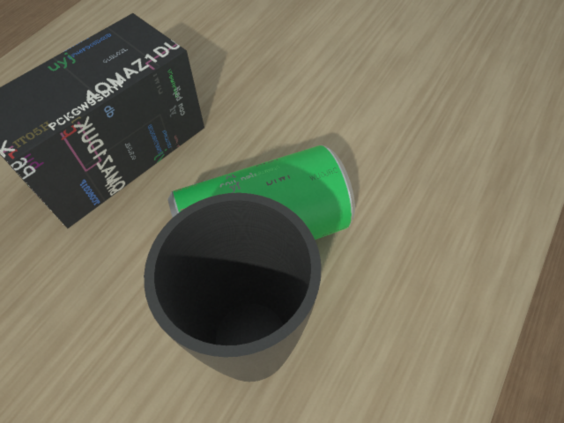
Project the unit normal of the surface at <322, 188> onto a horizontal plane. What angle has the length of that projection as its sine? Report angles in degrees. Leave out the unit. 28
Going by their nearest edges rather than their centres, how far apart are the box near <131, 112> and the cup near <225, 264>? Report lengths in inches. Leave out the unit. 5.2
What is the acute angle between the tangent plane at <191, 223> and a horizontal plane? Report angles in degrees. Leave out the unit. 88
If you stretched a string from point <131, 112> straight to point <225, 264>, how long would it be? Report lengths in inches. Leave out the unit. 5.8
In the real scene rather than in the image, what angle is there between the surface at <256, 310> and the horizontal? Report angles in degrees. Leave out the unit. 0
